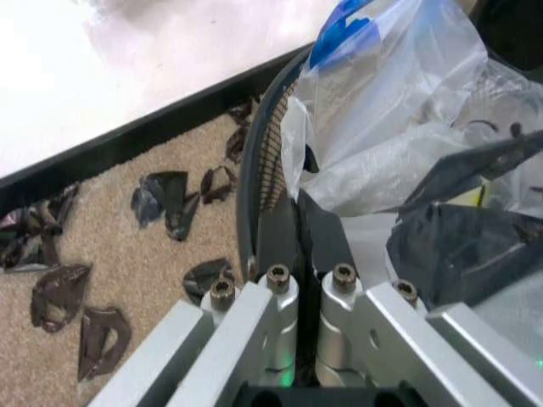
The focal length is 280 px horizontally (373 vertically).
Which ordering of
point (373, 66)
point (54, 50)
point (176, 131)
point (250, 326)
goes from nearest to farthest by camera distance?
point (250, 326)
point (373, 66)
point (54, 50)
point (176, 131)

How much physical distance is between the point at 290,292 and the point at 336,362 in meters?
0.025

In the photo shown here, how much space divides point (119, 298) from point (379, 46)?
14.22 inches

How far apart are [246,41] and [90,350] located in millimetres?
397

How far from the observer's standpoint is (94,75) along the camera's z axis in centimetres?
34.8

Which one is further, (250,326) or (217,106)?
(217,106)

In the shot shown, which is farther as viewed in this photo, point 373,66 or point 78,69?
point 78,69

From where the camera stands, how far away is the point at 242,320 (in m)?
0.069

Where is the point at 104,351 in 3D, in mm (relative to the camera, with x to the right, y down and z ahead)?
(-198, 131, 329)

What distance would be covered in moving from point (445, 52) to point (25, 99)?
431 mm

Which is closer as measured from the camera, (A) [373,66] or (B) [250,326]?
(B) [250,326]

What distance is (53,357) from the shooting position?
32.1 centimetres

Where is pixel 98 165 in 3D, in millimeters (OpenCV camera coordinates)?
(-259, -46, 415)

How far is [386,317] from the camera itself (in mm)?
68

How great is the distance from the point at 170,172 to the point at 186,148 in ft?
0.144

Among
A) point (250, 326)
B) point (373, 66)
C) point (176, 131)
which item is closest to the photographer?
point (250, 326)

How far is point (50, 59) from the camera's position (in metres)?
0.313

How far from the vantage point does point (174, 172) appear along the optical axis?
17.37 inches

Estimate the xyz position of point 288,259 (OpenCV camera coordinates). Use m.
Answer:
(0.007, 0.014, 0.096)

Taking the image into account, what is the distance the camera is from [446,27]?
0.657ft

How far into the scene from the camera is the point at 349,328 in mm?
83

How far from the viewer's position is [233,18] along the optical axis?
414mm

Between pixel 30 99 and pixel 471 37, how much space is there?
45.0 cm
